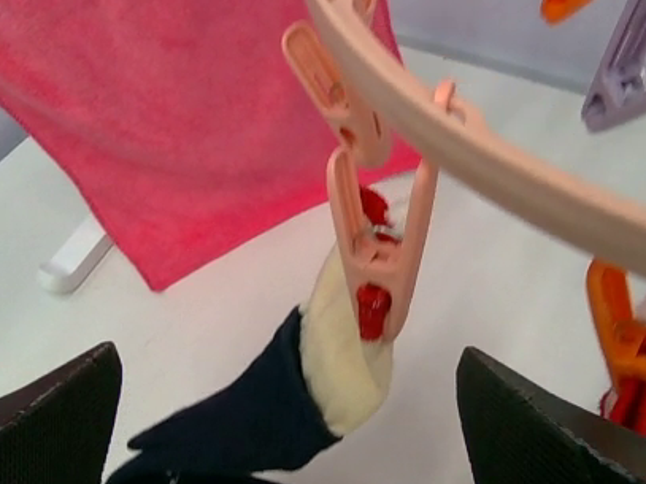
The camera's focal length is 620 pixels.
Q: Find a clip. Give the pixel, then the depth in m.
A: (367, 245), 0.20 m
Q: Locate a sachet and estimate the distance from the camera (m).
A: Not in this picture
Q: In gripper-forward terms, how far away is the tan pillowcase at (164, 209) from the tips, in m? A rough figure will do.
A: Not in the image
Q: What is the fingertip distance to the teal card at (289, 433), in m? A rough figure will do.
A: Not in the image
